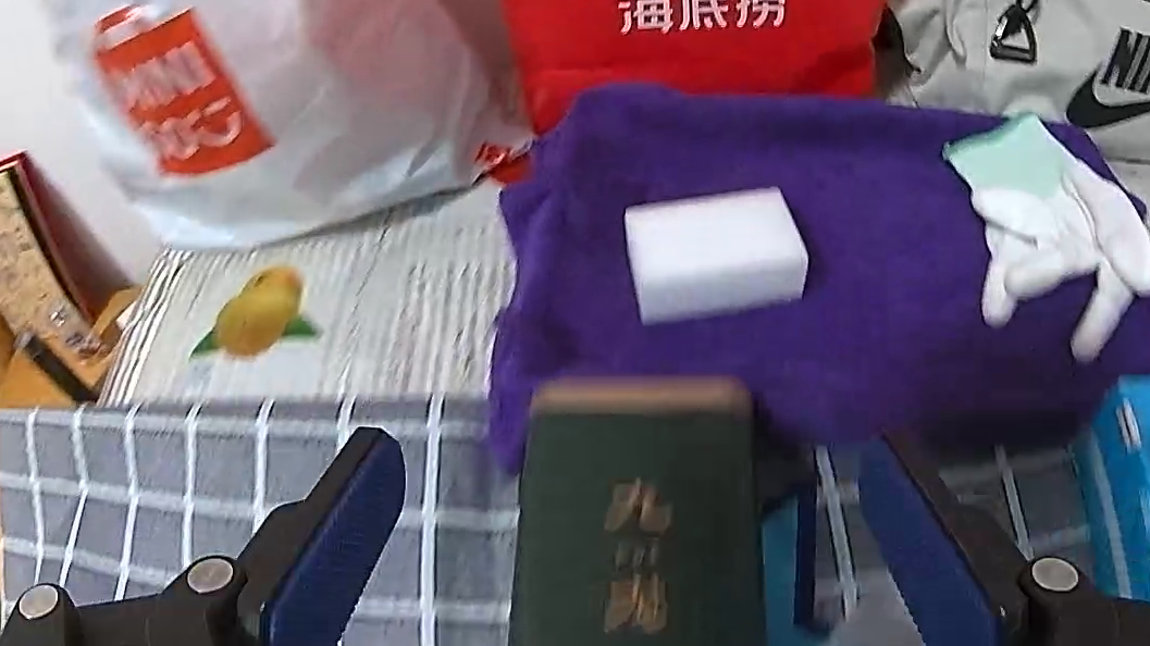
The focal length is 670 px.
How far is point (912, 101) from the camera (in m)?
0.446
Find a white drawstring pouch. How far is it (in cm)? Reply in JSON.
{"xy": [271, 79], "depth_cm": 27.2}
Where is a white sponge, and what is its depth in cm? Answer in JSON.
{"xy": [706, 256], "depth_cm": 30.5}
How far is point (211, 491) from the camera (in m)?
0.255
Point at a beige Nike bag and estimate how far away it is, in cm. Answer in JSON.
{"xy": [1105, 21], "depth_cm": 33.6}
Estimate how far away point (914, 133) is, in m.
0.380
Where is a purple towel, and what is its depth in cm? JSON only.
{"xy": [888, 345], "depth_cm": 30.1}
